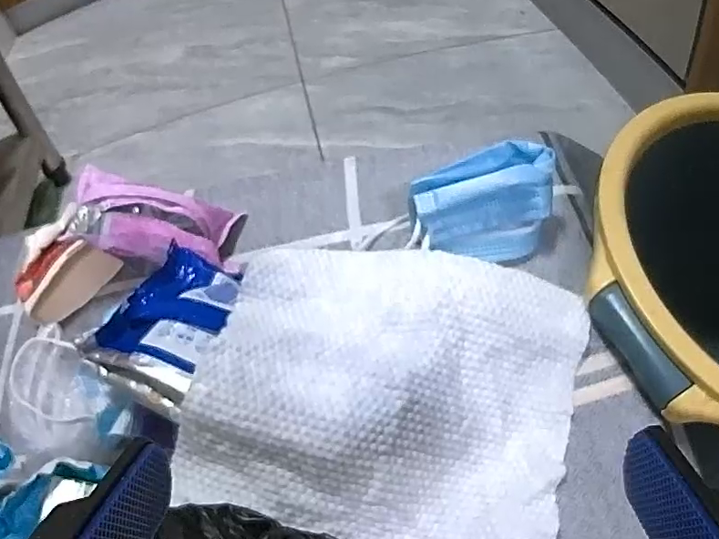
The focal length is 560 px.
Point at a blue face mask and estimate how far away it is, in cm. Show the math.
Position in the image: (486, 205)
Opposite edges: (409, 201), (552, 201)
Span in the image = 552 - 409 = 143 px
Physical span ≈ 7.8 cm
Distance from the camera = focal length * physical span / span in the image = 560 * 7.8 / 143 = 30.5 cm
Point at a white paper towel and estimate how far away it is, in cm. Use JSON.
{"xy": [389, 402], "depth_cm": 22.9}
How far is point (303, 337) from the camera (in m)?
0.245
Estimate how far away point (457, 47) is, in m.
0.856
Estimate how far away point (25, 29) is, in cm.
121.6
